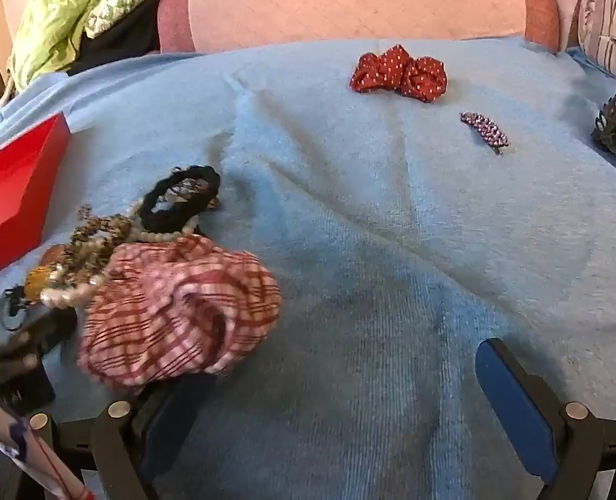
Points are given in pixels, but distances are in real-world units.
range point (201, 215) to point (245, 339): 0.116 m
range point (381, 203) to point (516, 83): 0.280 m
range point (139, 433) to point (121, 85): 0.561 m
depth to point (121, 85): 0.436 m
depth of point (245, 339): 0.099 m
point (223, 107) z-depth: 0.302 m
